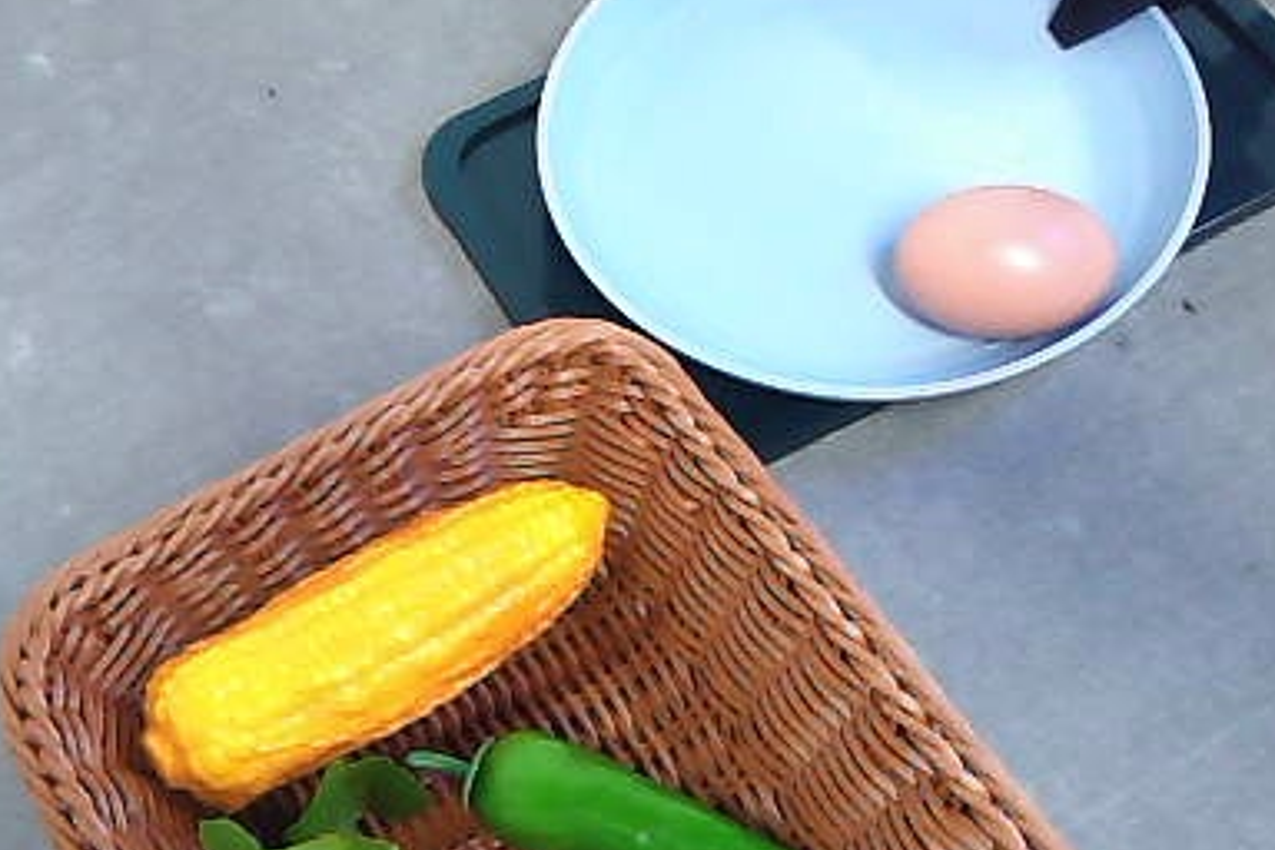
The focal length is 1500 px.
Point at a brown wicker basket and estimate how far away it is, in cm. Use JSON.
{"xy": [725, 659], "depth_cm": 40.6}
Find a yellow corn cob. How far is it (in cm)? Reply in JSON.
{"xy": [416, 615], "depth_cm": 38.5}
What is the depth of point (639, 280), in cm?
47.5
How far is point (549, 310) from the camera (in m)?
0.488
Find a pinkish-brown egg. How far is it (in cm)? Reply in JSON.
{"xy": [997, 260], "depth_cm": 44.3}
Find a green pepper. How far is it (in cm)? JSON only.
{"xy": [556, 798], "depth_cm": 37.3}
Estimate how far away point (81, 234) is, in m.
0.528
